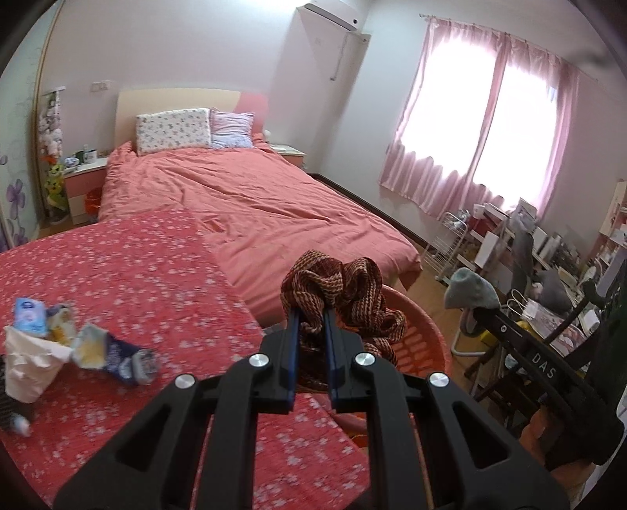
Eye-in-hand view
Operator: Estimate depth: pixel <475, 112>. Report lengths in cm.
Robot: I'd estimate 152.3 cm.
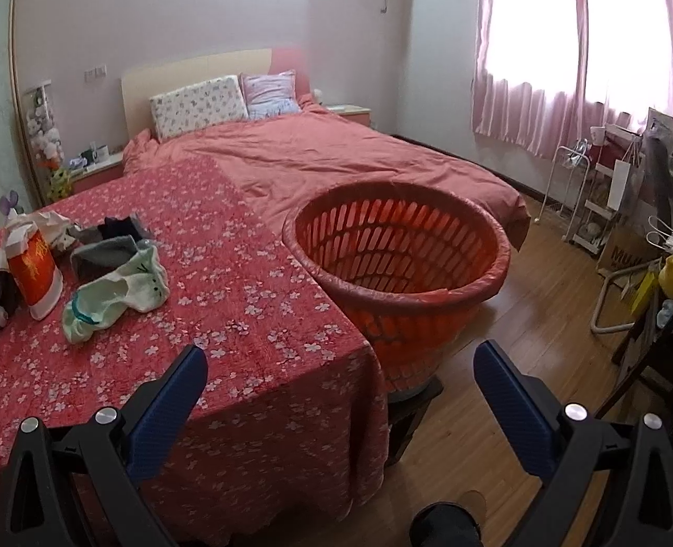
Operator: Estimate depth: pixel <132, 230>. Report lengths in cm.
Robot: I'd estimate 29.2 cm.
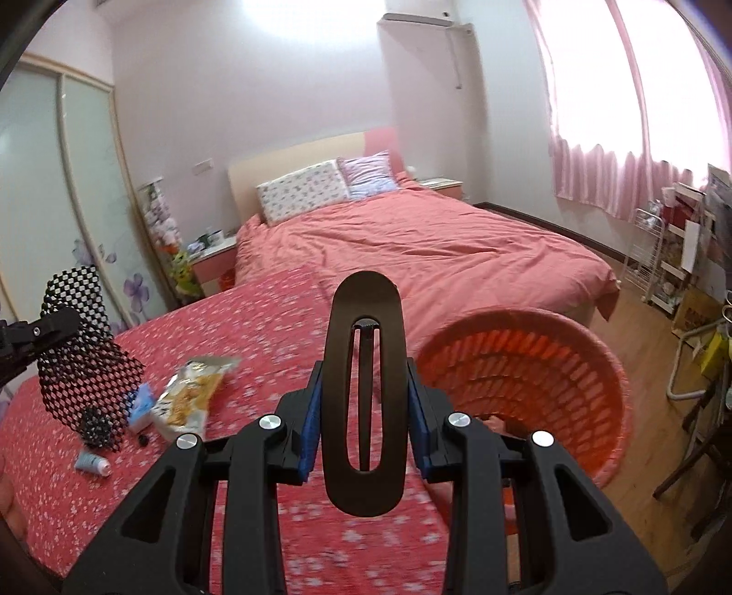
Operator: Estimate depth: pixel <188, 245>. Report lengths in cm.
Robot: I'd estimate 201.3 cm.
